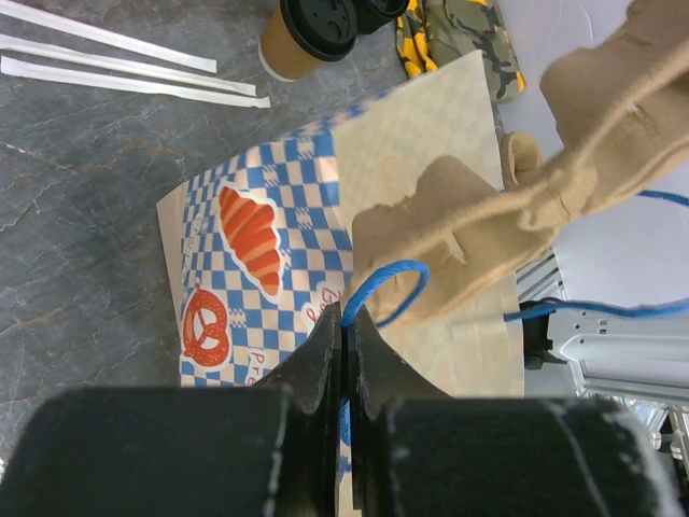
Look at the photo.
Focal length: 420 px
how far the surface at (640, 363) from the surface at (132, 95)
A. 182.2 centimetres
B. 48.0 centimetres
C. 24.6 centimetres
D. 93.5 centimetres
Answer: D
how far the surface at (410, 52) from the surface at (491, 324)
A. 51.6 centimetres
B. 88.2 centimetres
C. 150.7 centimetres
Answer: A
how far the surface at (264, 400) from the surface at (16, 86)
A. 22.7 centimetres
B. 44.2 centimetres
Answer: B
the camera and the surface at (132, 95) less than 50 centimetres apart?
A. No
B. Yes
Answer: B
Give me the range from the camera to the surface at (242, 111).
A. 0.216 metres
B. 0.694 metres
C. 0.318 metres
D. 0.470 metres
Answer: D
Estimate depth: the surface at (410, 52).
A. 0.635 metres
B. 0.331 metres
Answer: A
